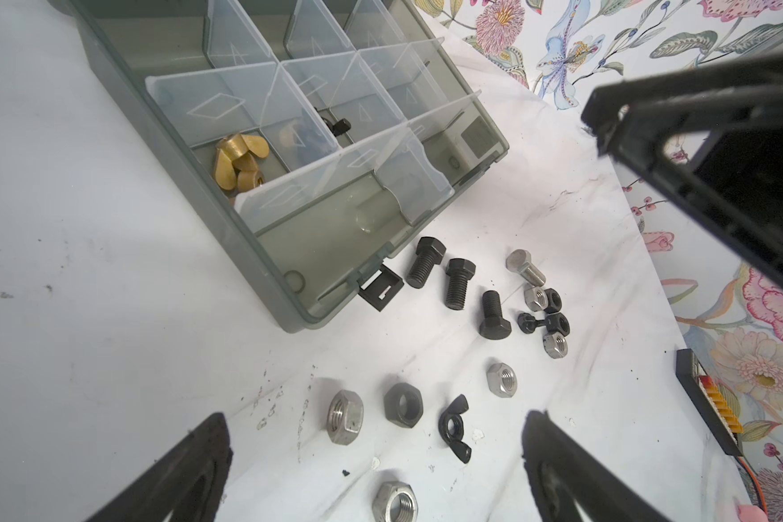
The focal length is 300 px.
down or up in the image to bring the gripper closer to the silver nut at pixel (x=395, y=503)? down
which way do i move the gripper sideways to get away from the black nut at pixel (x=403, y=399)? left
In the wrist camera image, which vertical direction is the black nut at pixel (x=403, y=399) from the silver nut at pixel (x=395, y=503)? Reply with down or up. up
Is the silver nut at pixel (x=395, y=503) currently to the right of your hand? Yes
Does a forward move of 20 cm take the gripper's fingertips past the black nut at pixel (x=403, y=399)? Yes
